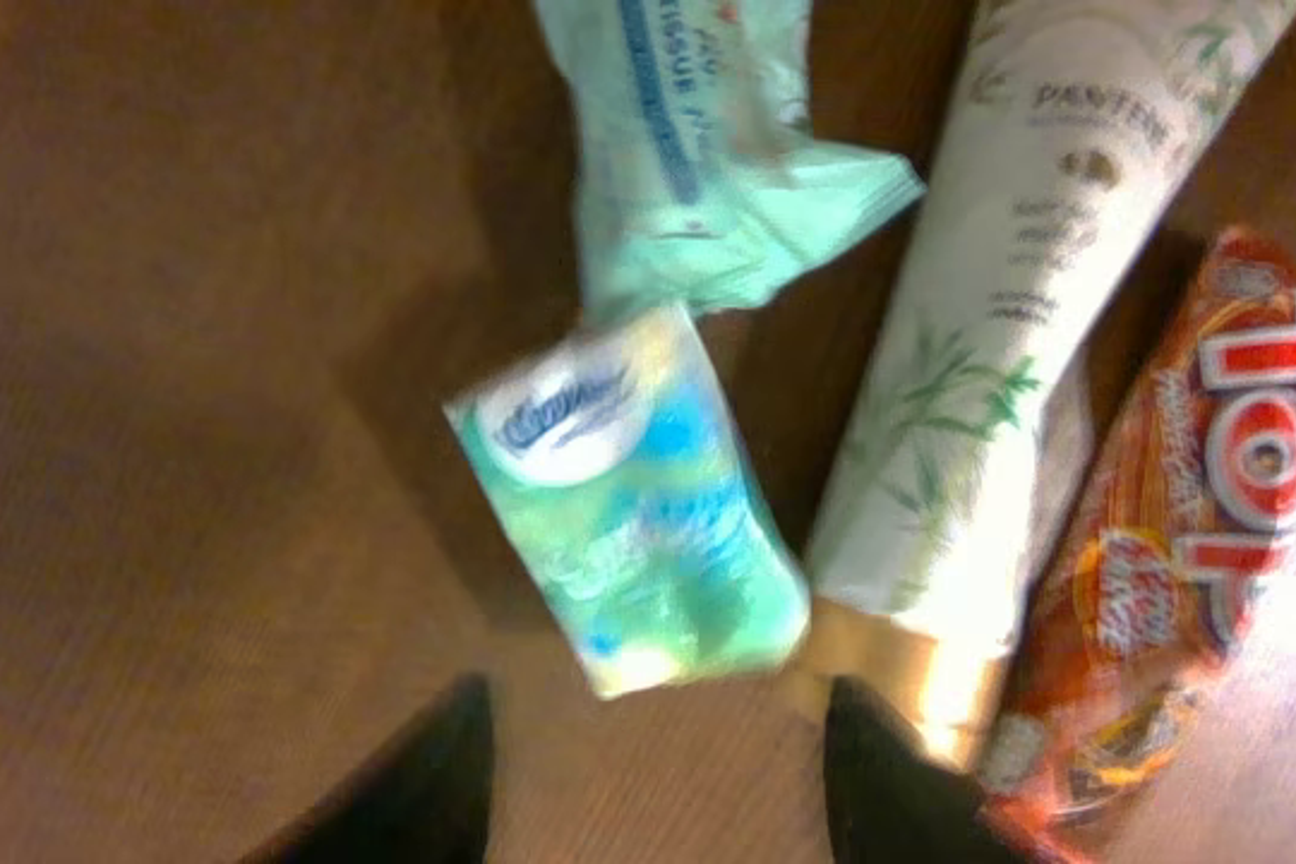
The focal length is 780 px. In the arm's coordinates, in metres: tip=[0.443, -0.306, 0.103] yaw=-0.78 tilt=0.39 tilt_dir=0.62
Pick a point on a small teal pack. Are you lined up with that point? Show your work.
Small teal pack: at (598, 440)
Spot straight below the gripper: (629, 572)
Gap right in the image ≈ -0.007 m
Gap up in the image ≈ 0.028 m
Image right, in the arm's axes = (cos(yaw), sin(yaw)) = (cos(-0.78), sin(-0.78)) = (0.711, -0.703)
Image up, in the arm's axes = (-sin(yaw), cos(yaw)) = (0.703, 0.711)
Move = gap right × image right + gap up × image up = -0.007 × (0.711, -0.703) + 0.028 × (0.703, 0.711) = (0.015, 0.025) m
Target = tip + move = (0.443, -0.306) + (0.015, 0.025) = (0.458, -0.281) m
Distance to move = √(0.015² + 0.025²) = 0.029 m
Lined up (within 0.02 m)? 0.029 ≥ 0.02, so no
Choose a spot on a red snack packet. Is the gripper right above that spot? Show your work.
Red snack packet: at (1196, 495)
Spot straight below the gripper: (629, 572)
Gap right in the image ≈ 0.139 m
Gap up in the image ≈ 0.016 m
Image right, in the arm's axes = (cos(yaw), sin(yaw)) = (cos(-0.78), sin(-0.78)) = (0.711, -0.703)
Image up, in the arm's axes = (-sin(yaw), cos(yaw)) = (0.703, 0.711)
Move = gap right × image right + gap up × image up = 0.139 × (0.711, -0.703) + 0.016 × (0.703, 0.711) = (0.110, -0.086) m
Target = tip + move = (0.443, -0.306) + (0.110, -0.086) = (0.553, -0.392) m
Distance to move = √(0.110² + (-0.086)²) = 0.140 m
Lined up (within 0.02 m)? 0.140 ≥ 0.02, so no
